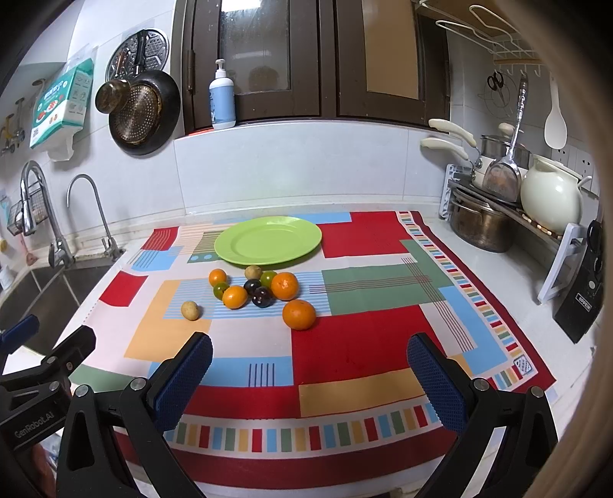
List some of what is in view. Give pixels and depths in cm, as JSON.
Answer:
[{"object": "green plate", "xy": [268, 239], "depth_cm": 48.9}, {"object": "cloth", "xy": [360, 345], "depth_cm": 26.7}]

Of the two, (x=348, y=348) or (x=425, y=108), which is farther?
(x=425, y=108)

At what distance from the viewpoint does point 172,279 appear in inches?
15.18

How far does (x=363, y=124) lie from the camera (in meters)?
0.481

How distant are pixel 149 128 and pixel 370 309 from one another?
592mm

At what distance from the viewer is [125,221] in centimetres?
53.0

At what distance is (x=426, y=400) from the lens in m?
0.193

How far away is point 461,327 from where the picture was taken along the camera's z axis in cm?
27.3

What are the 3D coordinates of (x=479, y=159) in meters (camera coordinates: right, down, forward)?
(0.412, -0.252, 0.421)

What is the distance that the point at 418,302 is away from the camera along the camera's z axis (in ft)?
1.064

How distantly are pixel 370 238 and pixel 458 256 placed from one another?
201 millimetres

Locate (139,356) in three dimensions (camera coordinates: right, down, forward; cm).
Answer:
(-22.6, 12.4, 23.5)

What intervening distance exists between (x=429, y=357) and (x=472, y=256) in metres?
0.471

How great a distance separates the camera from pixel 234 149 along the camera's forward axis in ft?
1.589

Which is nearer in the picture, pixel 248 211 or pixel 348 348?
pixel 348 348

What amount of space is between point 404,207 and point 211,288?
0.511 metres

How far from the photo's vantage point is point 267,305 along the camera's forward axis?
0.322 m

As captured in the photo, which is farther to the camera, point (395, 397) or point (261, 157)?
point (261, 157)
